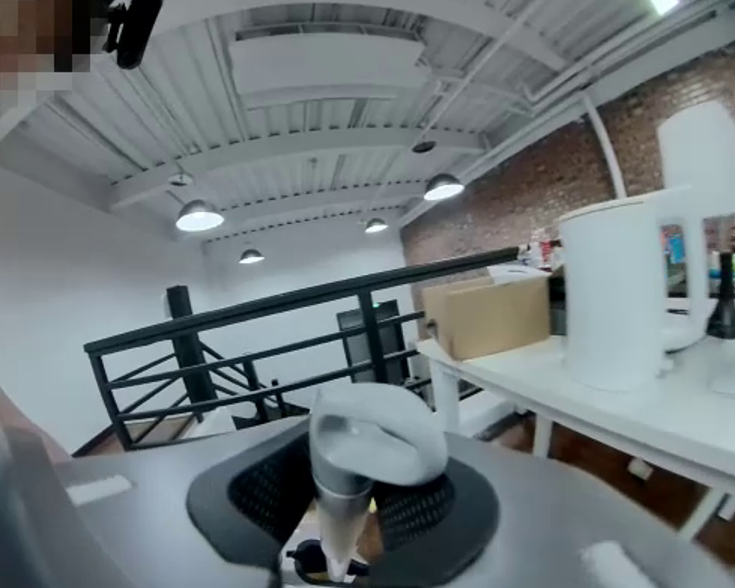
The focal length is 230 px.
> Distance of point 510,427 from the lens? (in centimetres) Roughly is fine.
Maybe 108 cm.
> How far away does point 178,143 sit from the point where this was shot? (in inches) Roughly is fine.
Looks like 72 in.
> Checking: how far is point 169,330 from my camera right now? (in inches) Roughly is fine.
I'd estimate 30 in.
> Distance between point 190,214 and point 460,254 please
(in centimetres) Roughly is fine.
~472 cm
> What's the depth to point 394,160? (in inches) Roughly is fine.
150 in or so.
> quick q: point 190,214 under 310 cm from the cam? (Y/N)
Y
